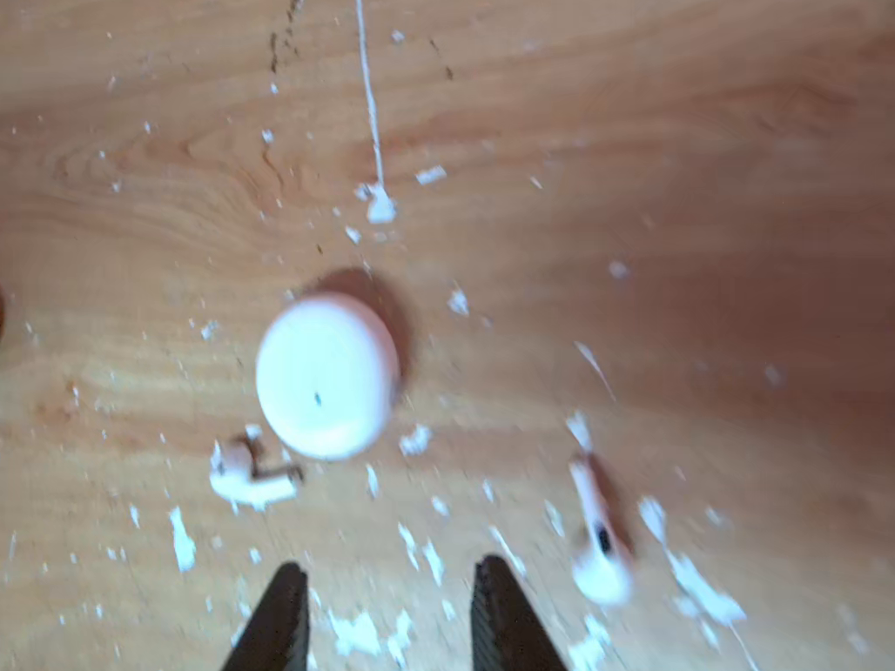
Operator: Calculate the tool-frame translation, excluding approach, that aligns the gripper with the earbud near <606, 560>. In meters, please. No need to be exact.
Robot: right by 0.06 m / down by 0.05 m
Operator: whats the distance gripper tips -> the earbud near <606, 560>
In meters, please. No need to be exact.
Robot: 0.09 m
